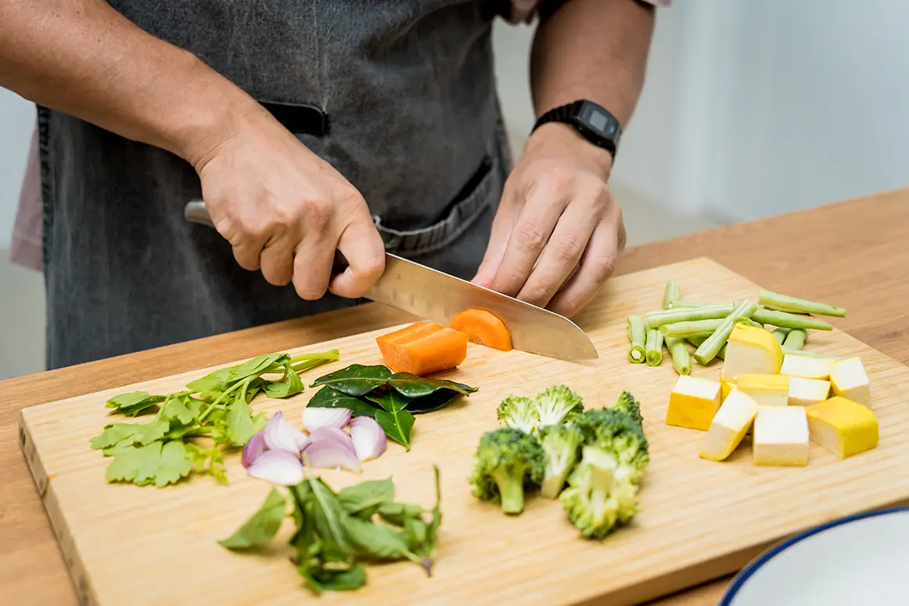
what depth is the spot at pixel x=238, y=443 at
I need it in mm. No need to be exact. Leave out the unit. 858
Any idea how far the broccoli floret at x=599, y=494 is from the black wristwatch at x=587, y=123? I need it in mm. No need to be exact. Leave out the unit. 409
In terms of depth, which comes first from the camera: the broccoli floret at x=599, y=494 or the spot at pixel x=276, y=159? broccoli floret at x=599, y=494
What's the depth of the parsley sprig at x=197, y=420 in this frame? I need it in mm. No need to be exact. Leave out the unit. 876
